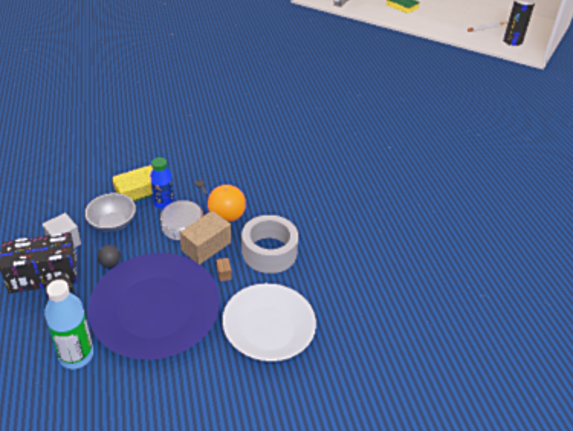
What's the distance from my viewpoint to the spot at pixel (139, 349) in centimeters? The camera sees the spot at pixel (139, 349) at a depth of 104.4 cm.
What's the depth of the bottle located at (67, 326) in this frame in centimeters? From the lens, the bottle located at (67, 326) is about 95.0 cm away.
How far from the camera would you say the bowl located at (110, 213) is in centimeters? The bowl located at (110, 213) appears at a camera distance of 127.7 cm.
